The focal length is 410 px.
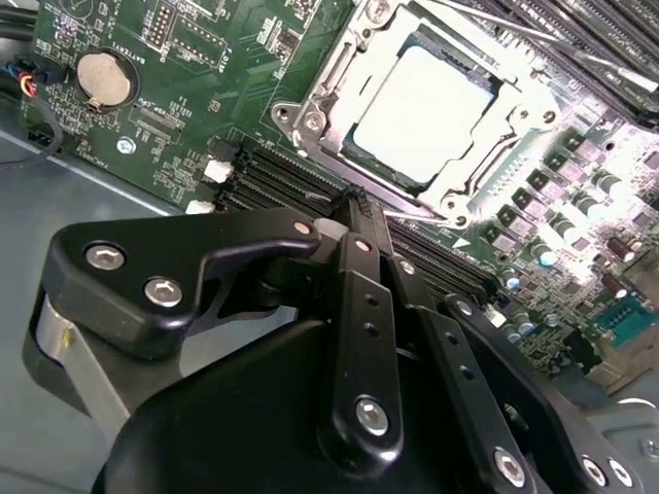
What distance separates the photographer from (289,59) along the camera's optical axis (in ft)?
0.520

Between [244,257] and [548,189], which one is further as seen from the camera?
[548,189]

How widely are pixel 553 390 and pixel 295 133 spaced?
12.7 cm

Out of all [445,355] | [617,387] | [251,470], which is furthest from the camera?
[617,387]

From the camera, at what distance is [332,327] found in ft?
0.285

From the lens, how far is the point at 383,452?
0.061 m

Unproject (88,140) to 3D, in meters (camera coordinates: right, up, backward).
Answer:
(-0.105, 0.045, -0.176)

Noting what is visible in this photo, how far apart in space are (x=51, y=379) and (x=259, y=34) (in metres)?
0.133

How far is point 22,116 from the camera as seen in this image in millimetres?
171

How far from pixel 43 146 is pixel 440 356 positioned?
0.577 feet

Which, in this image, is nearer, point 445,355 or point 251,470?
point 251,470

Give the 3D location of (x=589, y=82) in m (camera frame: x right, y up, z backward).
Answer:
(0.102, 0.063, -0.158)

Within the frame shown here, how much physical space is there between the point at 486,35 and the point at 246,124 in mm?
100

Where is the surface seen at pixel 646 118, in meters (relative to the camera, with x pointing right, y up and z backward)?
(0.127, 0.050, -0.161)

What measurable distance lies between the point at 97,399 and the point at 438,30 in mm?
152

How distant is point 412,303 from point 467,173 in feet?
0.293

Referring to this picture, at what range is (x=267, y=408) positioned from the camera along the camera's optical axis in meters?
0.066

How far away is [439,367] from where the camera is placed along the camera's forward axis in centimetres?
8.5

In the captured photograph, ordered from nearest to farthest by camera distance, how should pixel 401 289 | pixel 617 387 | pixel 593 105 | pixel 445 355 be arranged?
1. pixel 445 355
2. pixel 401 289
3. pixel 593 105
4. pixel 617 387

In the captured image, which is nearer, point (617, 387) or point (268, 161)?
point (268, 161)

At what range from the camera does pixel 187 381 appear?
0.066 metres

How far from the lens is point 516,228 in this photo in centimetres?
18.7

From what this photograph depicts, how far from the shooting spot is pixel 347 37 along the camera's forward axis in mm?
150
